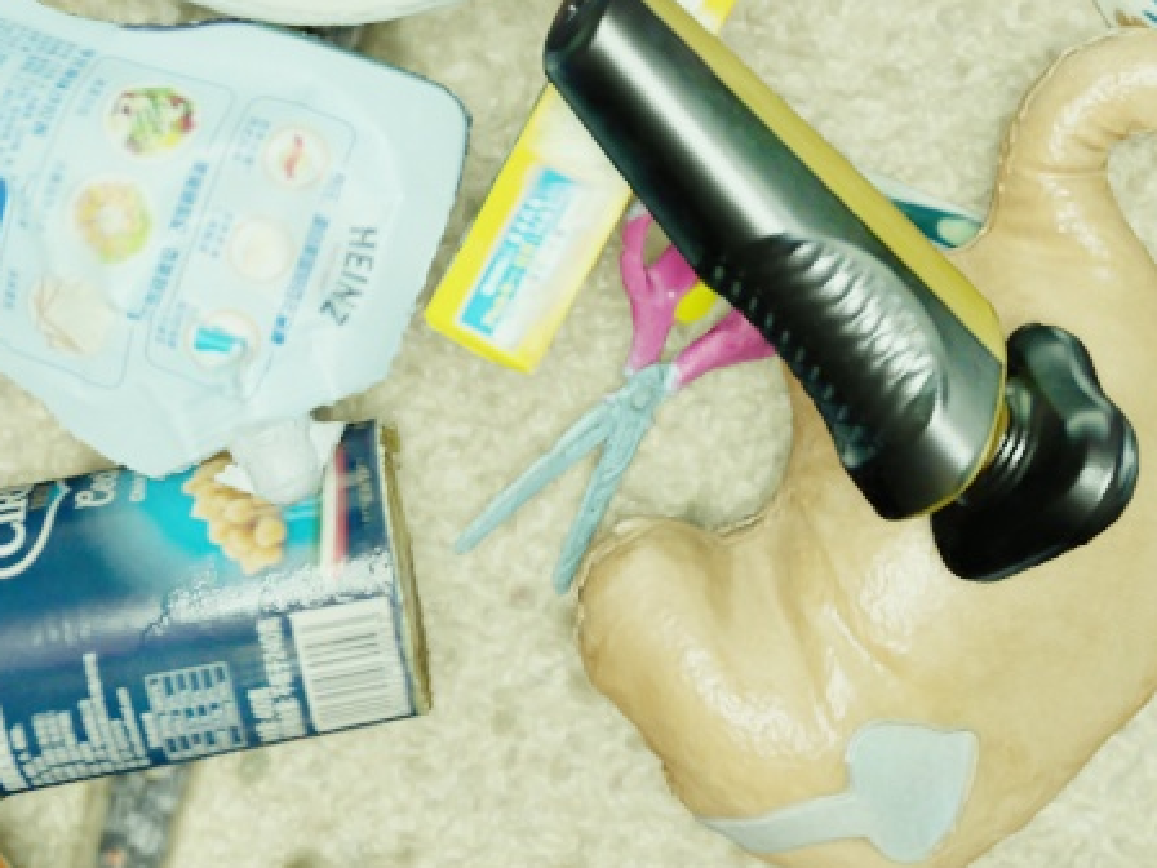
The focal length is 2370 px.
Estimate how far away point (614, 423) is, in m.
0.60
